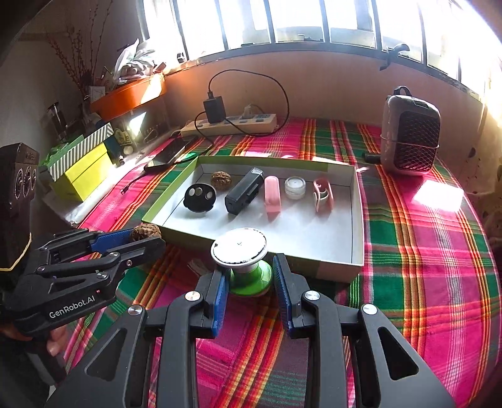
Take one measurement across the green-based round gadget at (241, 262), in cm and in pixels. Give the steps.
Actual size ≈ 4.2 cm
Opposite edges: (235, 229), (248, 296)
Apparent size = √((248 - 235)² + (296 - 229)²) = 68 px
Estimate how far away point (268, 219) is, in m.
0.23
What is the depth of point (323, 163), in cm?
23.5
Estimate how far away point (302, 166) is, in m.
0.25
